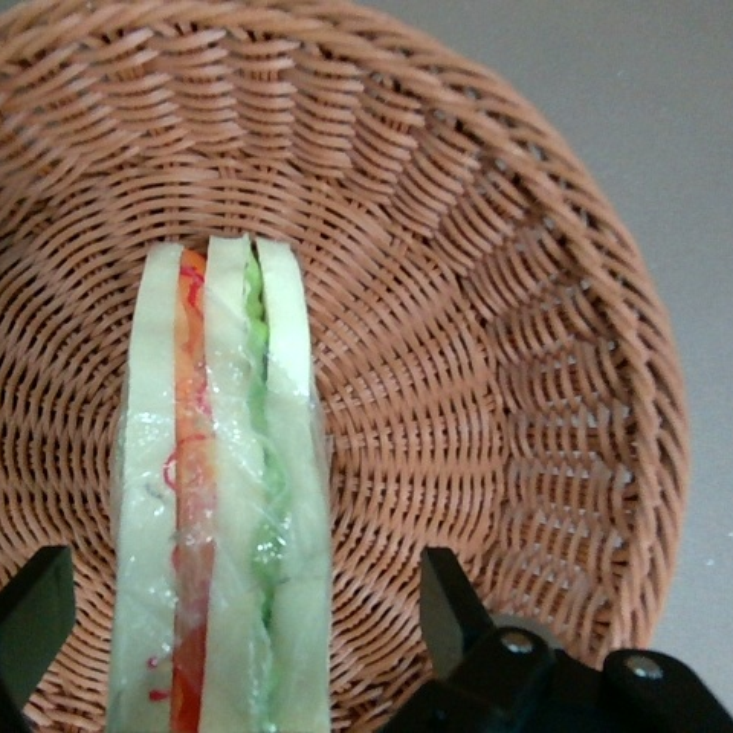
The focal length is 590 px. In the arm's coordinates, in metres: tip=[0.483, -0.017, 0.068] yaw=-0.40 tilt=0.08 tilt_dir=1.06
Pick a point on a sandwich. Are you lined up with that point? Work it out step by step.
Sandwich: at (223, 504)
Where the gripper would land: (251, 564)
Error right in the picture ≈ -0.004 m
Error up in the picture ≈ 0.025 m
Picture right, in the arm's axes = (cos(yaw), sin(yaw)) = (cos(-0.40), sin(-0.40)) = (0.921, -0.389)
Picture up, in the arm's axes = (-sin(yaw), cos(yaw)) = (0.389, 0.921)
Move = error right × picture right + error up × picture up = -0.004 × (0.921, -0.389) + 0.025 × (0.389, 0.921) = (0.006, 0.025) m
Target = tip + move = (0.483, -0.017) + (0.006, 0.025) = (0.489, 0.008) m
Distance to move = √(0.006² + 0.025²) = 0.026 m
Lined up (within 0.02 m)? 0.026 ≥ 0.02, so no
